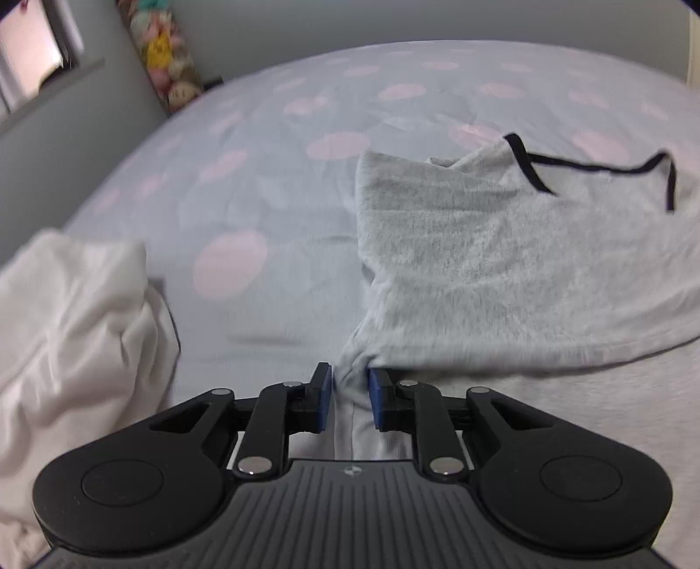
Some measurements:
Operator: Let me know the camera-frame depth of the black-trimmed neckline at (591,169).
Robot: 22.5 cm
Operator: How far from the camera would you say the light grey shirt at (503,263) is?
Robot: 17.8 cm
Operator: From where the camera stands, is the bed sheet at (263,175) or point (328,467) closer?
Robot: point (328,467)
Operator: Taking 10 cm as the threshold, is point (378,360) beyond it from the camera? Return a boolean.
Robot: true
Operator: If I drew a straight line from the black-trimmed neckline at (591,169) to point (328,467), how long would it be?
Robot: 31.8 cm
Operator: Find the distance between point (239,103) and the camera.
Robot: 55.7 cm
